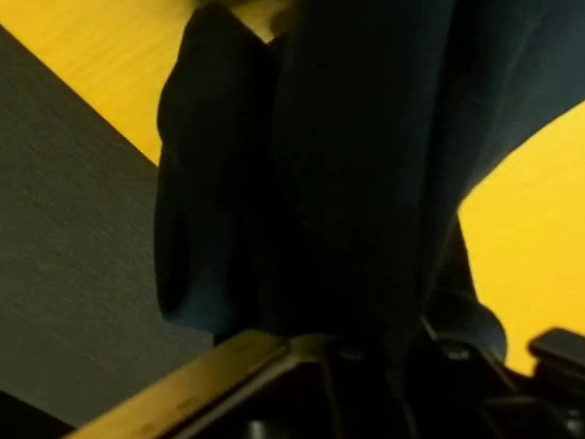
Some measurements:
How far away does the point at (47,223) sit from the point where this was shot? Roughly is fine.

Approx. 1.5 meters.

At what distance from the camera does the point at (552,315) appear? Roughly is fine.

Approx. 0.6 meters.

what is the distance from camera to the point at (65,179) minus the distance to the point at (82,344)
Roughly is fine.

Approx. -0.4 meters.

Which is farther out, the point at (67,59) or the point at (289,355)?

The point at (67,59).

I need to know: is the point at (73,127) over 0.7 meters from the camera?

Yep.

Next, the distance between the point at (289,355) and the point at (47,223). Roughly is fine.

Approx. 1.5 meters.

